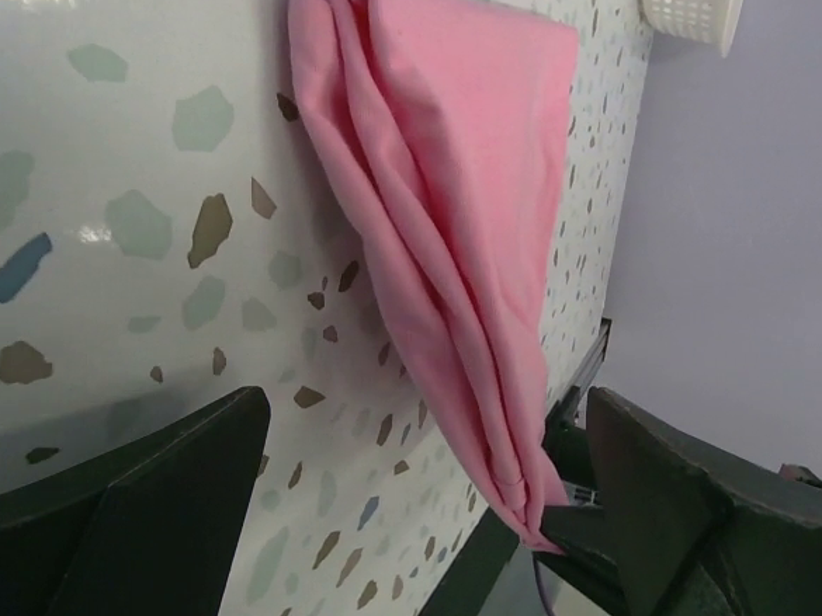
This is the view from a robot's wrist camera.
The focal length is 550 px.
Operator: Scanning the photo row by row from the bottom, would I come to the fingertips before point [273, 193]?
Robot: yes
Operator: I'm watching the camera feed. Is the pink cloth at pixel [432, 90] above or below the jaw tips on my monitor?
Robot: above
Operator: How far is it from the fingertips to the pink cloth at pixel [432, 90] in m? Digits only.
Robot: 0.091
